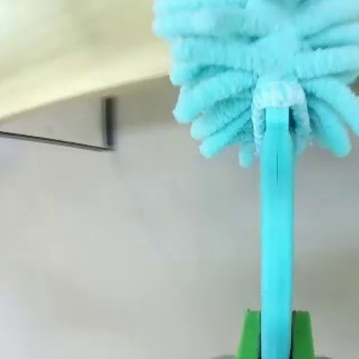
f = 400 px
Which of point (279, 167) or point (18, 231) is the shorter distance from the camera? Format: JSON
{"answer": "point (279, 167)"}
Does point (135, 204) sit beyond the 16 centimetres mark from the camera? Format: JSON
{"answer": true}
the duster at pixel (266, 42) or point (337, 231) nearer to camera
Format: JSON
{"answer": "duster at pixel (266, 42)"}
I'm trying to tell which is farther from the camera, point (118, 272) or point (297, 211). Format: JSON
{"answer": "point (118, 272)"}
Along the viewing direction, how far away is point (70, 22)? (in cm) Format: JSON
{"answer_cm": 21.5}
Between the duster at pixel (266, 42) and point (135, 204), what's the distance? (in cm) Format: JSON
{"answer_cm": 28.0}
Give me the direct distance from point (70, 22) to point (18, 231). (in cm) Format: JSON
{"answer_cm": 31.5}
